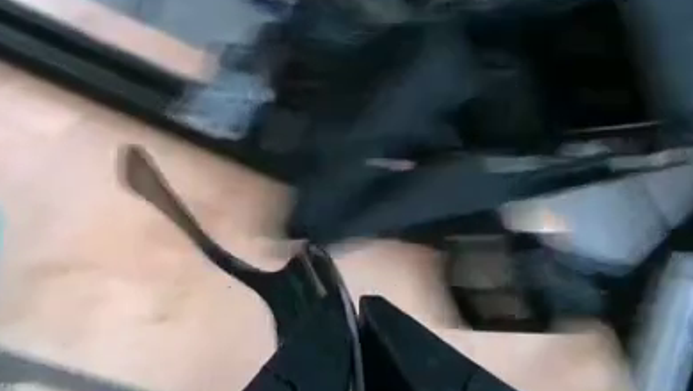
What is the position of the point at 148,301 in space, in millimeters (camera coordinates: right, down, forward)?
(-124, 66, 349)

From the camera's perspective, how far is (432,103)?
182 mm

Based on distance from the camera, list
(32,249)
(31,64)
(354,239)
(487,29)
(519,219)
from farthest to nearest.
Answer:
(31,64) → (32,249) → (519,219) → (487,29) → (354,239)

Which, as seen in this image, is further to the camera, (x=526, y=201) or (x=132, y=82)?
(x=132, y=82)

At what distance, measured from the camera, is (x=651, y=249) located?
54.2 cm

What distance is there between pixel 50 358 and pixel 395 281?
26.9 centimetres

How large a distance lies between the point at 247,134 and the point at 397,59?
0.333 meters

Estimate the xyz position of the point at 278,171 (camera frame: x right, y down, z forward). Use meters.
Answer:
(-0.061, -0.021, 0.504)

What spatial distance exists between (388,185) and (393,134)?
1.5 cm

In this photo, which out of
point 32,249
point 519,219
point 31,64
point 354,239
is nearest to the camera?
point 354,239

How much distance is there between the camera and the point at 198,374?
325mm

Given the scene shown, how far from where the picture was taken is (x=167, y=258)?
15.03 inches

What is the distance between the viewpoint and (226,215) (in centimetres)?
44.3

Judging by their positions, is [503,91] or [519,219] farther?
[519,219]

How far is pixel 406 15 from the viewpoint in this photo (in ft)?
0.619

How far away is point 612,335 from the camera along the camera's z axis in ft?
1.846

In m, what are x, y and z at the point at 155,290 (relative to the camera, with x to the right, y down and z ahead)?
(-0.123, 0.061, 0.357)

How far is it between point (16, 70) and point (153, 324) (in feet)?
0.899

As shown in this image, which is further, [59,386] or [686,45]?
[59,386]

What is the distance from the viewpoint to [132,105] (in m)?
0.478

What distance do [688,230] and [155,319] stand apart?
448 millimetres

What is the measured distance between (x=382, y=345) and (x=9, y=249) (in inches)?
12.72

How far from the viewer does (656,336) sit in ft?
1.708
